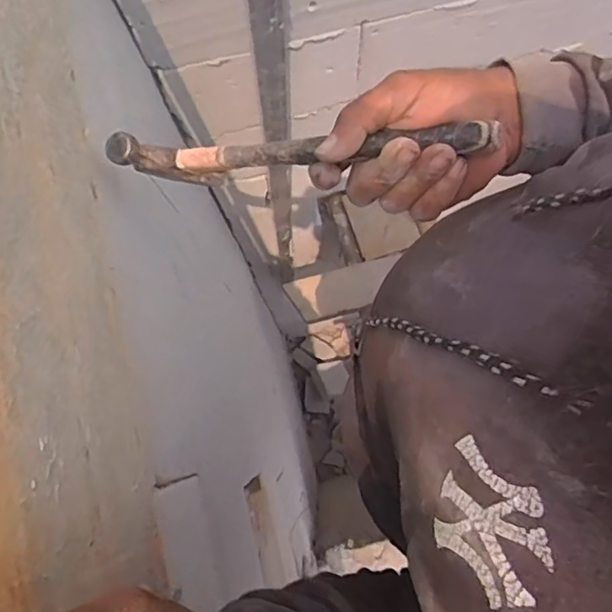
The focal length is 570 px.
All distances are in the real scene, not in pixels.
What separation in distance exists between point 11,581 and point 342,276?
1366 millimetres

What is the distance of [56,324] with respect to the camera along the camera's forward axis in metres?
0.257

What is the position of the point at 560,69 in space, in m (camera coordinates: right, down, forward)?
(0.175, -0.162, 0.389)

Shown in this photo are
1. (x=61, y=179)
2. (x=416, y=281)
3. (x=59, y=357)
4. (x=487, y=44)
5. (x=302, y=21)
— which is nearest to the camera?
(x=59, y=357)

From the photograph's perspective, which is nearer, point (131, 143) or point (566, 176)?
point (566, 176)

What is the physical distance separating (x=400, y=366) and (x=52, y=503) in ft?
0.765

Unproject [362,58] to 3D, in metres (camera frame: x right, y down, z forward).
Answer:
(0.091, -0.400, 0.919)

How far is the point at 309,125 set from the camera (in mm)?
1041

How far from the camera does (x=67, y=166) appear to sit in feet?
1.054

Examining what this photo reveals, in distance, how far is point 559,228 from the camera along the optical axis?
0.307 metres

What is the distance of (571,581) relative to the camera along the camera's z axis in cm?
20.3

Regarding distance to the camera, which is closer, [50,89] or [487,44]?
[50,89]

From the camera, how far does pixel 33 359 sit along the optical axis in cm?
22.7

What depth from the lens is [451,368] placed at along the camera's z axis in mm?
306

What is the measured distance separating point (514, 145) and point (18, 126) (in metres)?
0.302

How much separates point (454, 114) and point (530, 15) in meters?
0.712

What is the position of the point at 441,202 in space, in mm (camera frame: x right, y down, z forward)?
(92, -70, 388)

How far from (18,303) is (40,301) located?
1.9cm

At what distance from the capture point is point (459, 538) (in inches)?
10.07

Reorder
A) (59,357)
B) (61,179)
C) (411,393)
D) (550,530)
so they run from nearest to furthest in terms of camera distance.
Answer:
(550,530) → (59,357) → (61,179) → (411,393)

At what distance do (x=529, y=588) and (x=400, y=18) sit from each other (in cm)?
82.4

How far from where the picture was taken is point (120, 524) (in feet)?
0.887

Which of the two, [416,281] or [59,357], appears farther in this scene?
[416,281]
